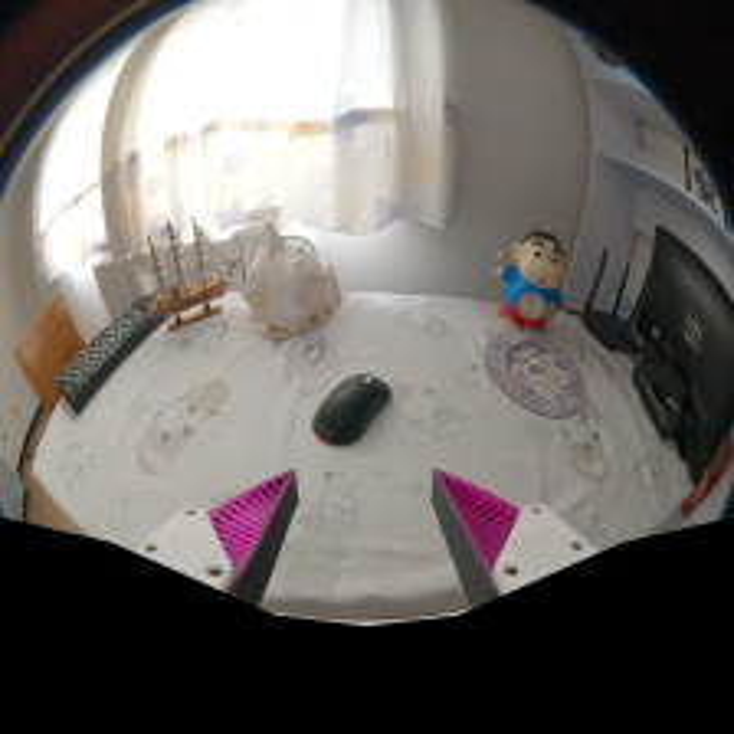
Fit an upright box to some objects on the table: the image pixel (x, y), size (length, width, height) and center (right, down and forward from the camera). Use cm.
- black computer mouse: [355, 401]; [10.9, 5.9, 2.9]; [-1.9, 5.7, 37.6] cm

